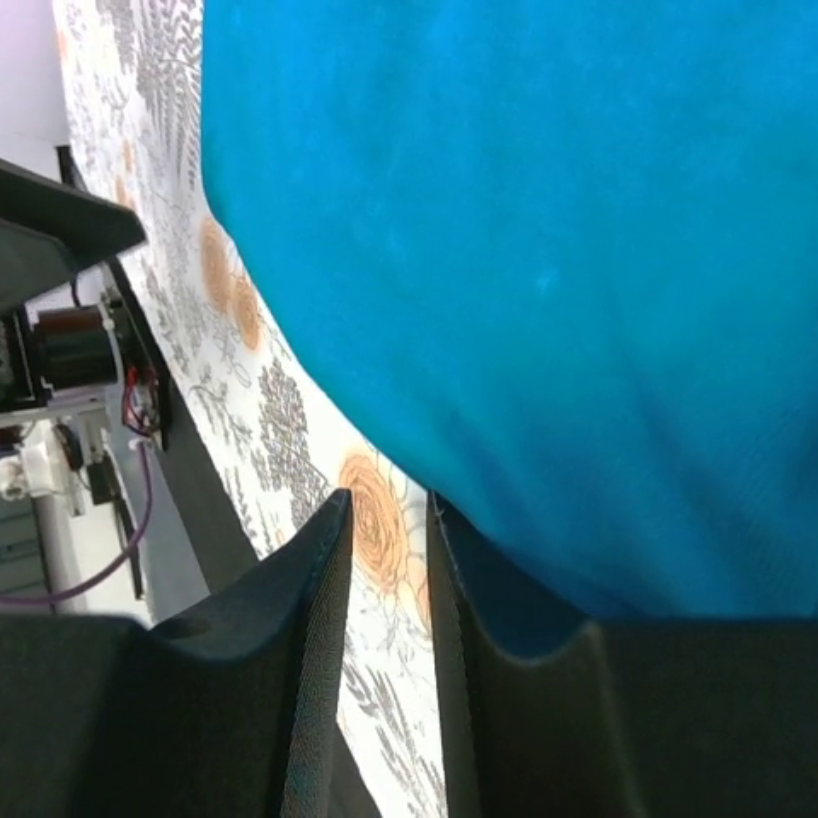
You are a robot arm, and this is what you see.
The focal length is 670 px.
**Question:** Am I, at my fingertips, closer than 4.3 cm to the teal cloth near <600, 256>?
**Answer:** No.

